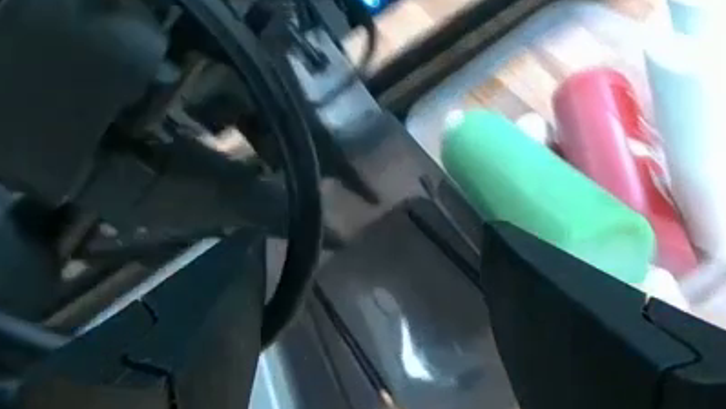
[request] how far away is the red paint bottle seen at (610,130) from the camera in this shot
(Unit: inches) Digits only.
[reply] 13.1
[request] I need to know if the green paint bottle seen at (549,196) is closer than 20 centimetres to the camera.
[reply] Nope.
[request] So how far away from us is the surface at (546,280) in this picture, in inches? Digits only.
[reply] 3.4
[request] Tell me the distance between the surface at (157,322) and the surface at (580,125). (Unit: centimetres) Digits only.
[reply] 32.1
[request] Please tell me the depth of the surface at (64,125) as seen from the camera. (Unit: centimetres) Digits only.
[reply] 13.0
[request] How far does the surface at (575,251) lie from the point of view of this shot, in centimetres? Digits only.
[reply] 25.2
